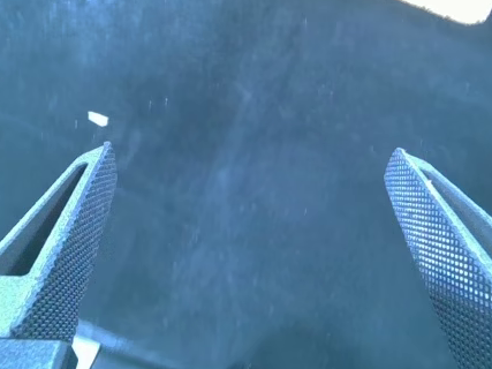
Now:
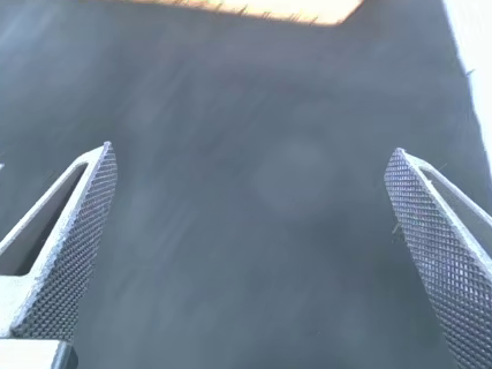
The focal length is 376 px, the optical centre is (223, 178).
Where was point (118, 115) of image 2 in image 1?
[222, 80]
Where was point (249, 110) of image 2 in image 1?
[344, 102]
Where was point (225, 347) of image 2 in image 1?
[270, 305]
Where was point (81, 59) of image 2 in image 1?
[198, 12]
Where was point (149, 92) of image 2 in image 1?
[255, 62]
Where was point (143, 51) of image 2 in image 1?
[258, 15]
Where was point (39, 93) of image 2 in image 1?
[156, 41]
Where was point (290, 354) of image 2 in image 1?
[320, 325]
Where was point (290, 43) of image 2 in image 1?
[406, 37]
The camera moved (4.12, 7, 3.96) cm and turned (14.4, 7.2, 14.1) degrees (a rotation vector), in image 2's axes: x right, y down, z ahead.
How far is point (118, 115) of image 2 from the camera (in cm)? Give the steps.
Match in image 1: (222, 80)
Lens distortion: small
With the camera's turn undone = (222, 80) rotated by (-14.4, -7.2, -14.1) degrees = (164, 184)
Parallax in y = 184 - 115 = 69 px
Pixels from centre = 184 - 178 = 6 px
Depth = (focal length * move down - pixels from centre * move ahead) / parallax = (376 * 7 - 6 * 3.96) / 69 = (2632 - 23.76) / 69 = 2608.24 / 69 = 37.8 cm
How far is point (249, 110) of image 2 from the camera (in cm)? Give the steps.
Match in image 1: (344, 102)
Lens distortion: small
With the camera's turn undone = (344, 102) rotated by (-14.4, -7.2, -14.1) degrees = (282, 178)
Parallax in y = 178 - 110 = 68 px
Pixels from centre = 178 - 178 = 0 px
Depth = (focal length * move down - pixels from centre * move ahead) / parallax = (376 * 7 - 0 * 3.96) / 68 = (2632 - 0) / 68 = 2632 / 68 = 38.7 cm
